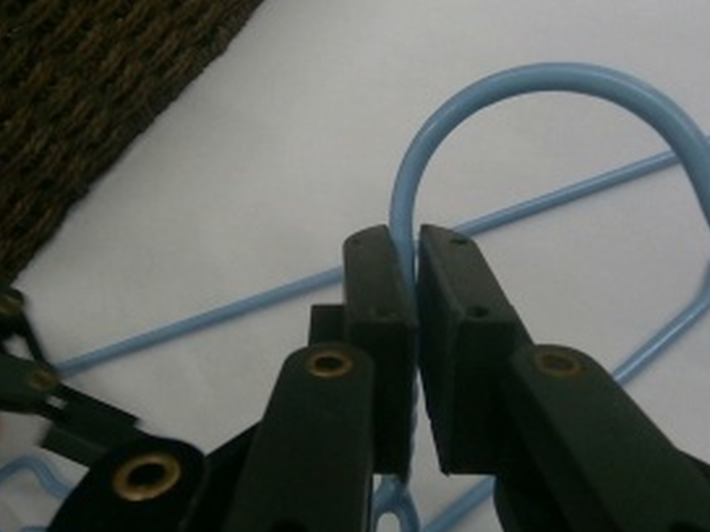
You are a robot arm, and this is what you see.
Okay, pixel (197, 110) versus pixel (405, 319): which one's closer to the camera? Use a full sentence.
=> Of pixel (197, 110) and pixel (405, 319), the one in front from the camera's view is pixel (405, 319).
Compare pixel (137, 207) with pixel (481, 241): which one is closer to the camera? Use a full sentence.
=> Of pixel (137, 207) and pixel (481, 241), the one in front from the camera's view is pixel (481, 241).
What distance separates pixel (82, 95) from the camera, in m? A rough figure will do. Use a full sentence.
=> From the look of it, pixel (82, 95) is 0.25 m from the camera.
